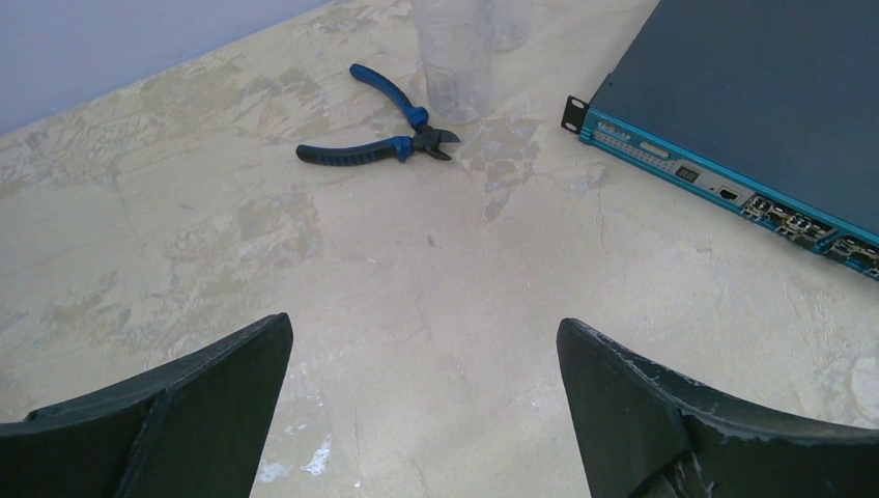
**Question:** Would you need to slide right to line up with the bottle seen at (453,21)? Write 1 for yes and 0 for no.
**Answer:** 1

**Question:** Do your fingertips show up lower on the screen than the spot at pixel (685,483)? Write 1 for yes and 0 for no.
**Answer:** 0

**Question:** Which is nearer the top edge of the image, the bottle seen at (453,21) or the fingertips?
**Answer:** the bottle seen at (453,21)

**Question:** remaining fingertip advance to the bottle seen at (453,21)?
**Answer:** roughly 26.3 cm

